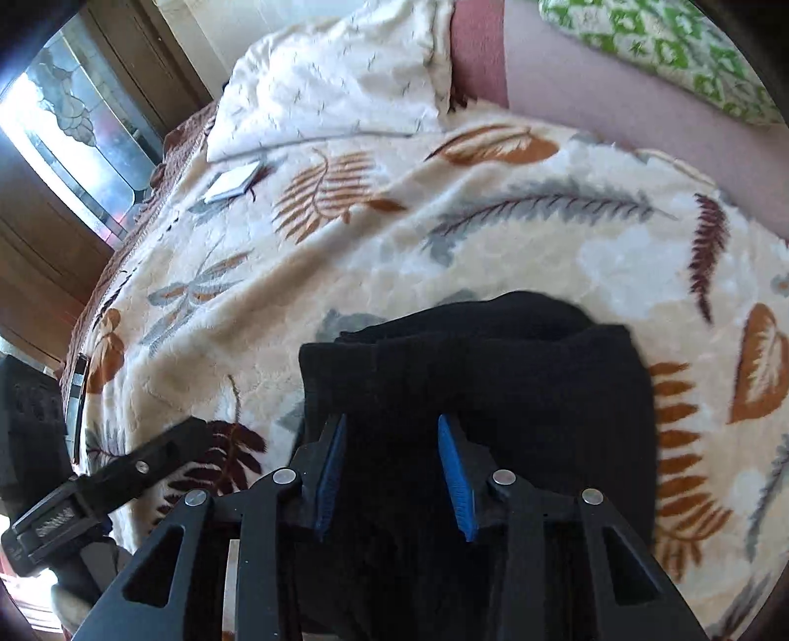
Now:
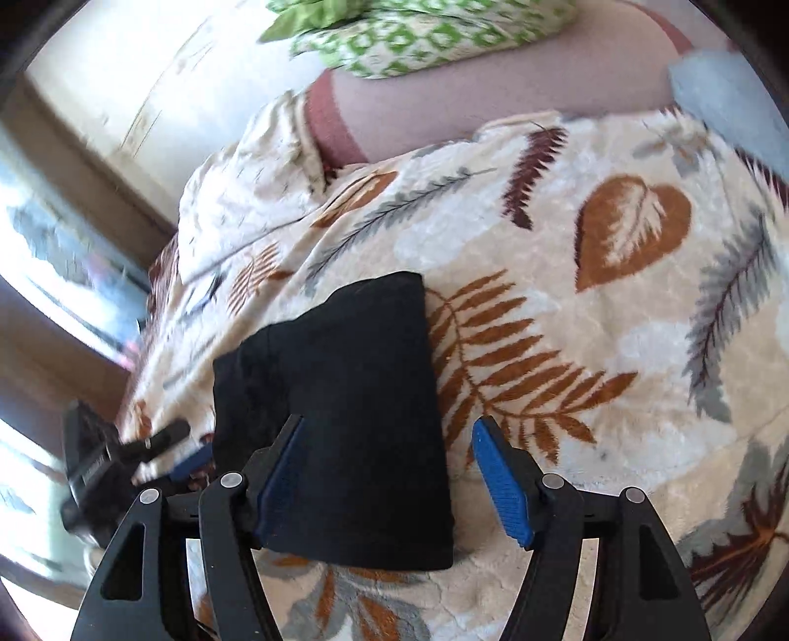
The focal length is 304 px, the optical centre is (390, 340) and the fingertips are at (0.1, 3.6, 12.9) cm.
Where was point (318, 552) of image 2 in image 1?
out of view
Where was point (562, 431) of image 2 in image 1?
[690, 556]
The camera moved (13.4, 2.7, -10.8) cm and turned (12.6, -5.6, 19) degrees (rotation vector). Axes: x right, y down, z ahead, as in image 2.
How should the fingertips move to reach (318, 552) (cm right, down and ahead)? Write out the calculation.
Match in image 1: out of view, so can't triangulate
Depth ~ 14.1 cm
Right of the camera ~ -4.2 cm
Down from the camera ~ 12.3 cm
Offset = (right, down, depth) - fingertips = (-4.2, 12.3, 14.1) - (0.1, 3.6, 12.9) = (-4.3, 8.7, 1.2) cm
Would closing now pinch that exact spot? no
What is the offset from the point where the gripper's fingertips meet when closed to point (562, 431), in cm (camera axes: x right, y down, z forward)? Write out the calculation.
Match in image 1: (690, 556)
Lens distortion: too large to triangulate
Depth ~ 14.0 cm
Right of the camera ~ 9.3 cm
Down from the camera ~ 4.9 cm
Offset = (right, down, depth) - fingertips = (9.3, 4.9, 14.0) - (0.1, 3.6, 12.9) = (9.2, 1.3, 1.1) cm
Would closing now pinch that exact spot? no
